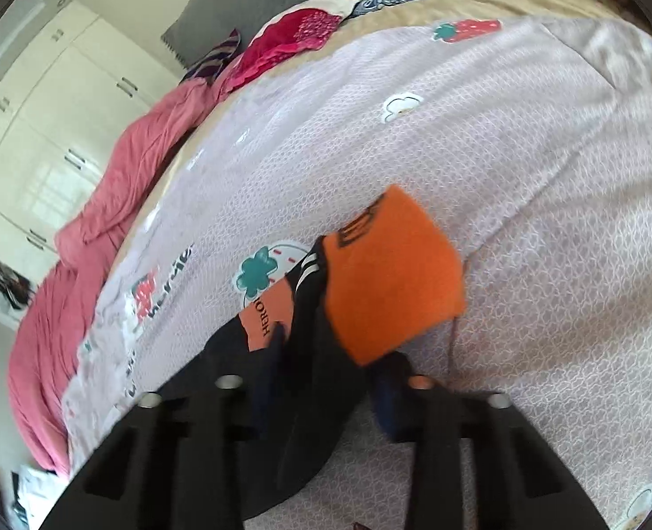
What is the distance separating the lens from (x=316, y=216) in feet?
0.533

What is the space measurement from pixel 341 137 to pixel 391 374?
16.3 centimetres

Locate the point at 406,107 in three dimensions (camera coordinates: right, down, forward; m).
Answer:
(0.055, -0.107, 0.157)

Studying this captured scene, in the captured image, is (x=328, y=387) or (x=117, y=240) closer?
(x=328, y=387)

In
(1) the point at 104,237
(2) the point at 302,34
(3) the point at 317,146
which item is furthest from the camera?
(1) the point at 104,237

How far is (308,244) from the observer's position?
15.6 centimetres

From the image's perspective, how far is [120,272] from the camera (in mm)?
426

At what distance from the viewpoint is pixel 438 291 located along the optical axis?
7.7 centimetres

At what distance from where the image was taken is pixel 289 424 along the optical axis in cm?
9.5

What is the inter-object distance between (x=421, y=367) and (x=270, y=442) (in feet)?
0.228

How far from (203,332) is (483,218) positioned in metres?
0.188

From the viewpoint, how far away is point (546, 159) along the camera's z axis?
0.085m

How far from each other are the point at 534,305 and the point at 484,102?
119 mm

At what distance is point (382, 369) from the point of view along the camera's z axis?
0.263ft

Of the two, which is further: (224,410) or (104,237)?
(104,237)

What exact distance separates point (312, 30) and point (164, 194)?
0.490 m

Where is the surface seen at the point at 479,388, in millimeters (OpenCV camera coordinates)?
(51, 41, 73)

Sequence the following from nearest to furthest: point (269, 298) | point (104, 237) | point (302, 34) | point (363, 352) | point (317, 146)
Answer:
point (363, 352) < point (269, 298) < point (317, 146) < point (302, 34) < point (104, 237)

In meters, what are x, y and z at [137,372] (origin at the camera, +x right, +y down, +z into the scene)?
(-0.201, 0.114, 0.221)

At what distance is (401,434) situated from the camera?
0.061 metres

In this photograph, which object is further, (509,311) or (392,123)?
(392,123)

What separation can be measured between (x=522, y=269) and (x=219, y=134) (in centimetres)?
49.5

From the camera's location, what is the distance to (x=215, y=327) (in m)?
0.174
